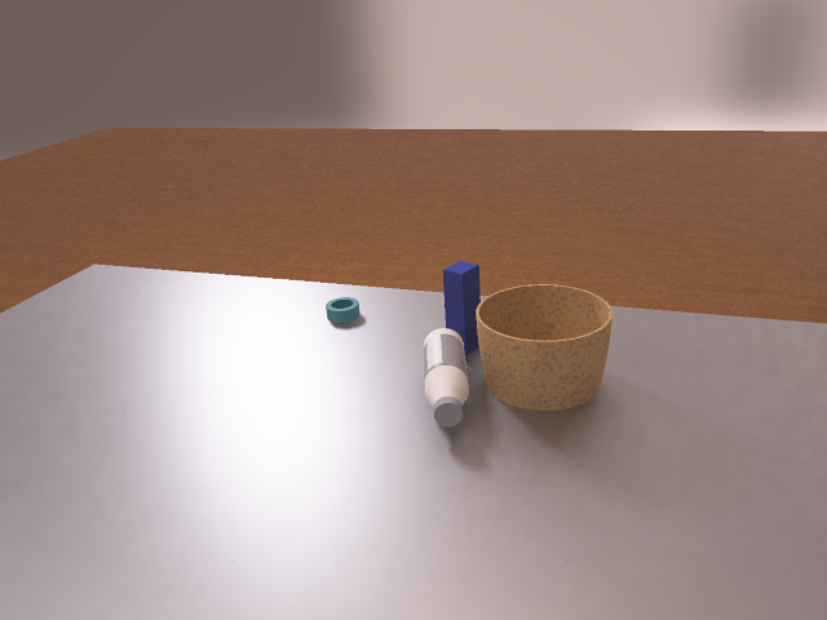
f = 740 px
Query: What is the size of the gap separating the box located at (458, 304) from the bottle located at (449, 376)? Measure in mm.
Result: 15 millimetres
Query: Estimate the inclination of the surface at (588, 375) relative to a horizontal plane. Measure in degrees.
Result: 83 deg
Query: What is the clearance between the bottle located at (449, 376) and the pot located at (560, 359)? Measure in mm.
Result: 19 millimetres
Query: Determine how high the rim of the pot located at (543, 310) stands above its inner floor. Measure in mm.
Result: 88 millimetres
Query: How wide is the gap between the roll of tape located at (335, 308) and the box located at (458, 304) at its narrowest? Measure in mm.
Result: 168 millimetres
